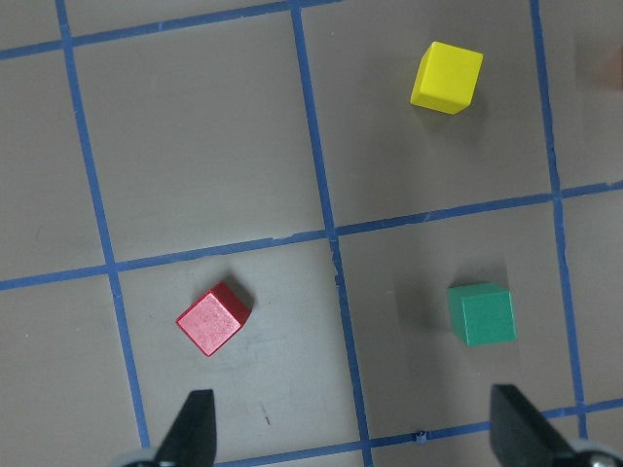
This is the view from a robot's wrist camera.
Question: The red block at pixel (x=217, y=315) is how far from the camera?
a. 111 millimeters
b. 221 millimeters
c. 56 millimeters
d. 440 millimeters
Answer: d.

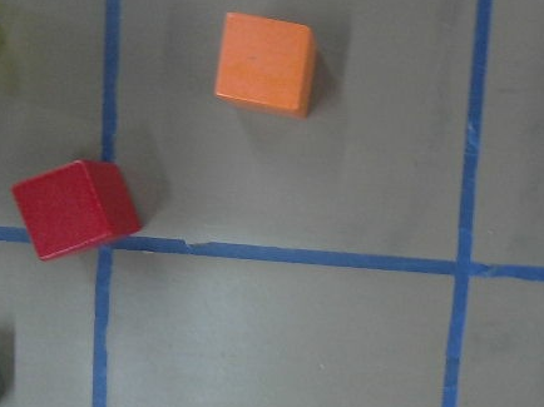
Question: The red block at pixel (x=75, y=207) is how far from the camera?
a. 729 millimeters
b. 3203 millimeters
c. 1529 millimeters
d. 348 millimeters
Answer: d.

